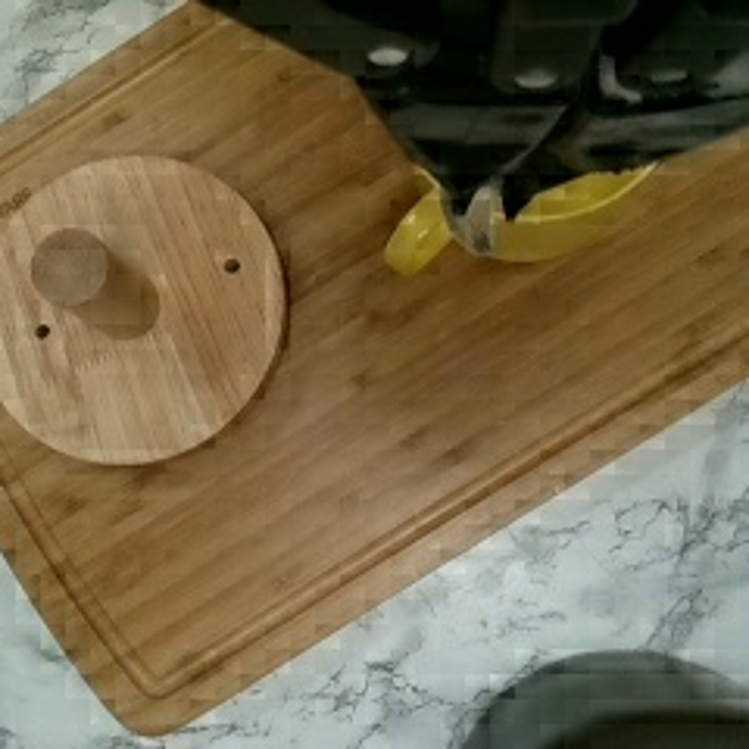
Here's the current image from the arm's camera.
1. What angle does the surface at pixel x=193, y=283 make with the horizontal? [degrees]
1°
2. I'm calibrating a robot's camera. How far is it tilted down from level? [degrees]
80°
